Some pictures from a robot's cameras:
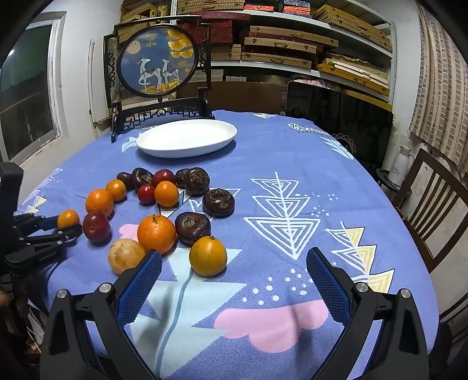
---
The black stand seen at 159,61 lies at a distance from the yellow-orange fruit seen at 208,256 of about 68.2 cm.
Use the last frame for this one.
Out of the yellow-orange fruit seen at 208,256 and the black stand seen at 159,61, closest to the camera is the yellow-orange fruit.
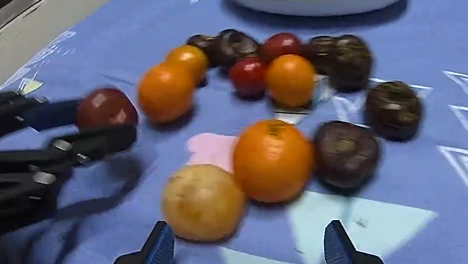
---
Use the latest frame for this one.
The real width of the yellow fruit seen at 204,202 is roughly 4.3 cm.
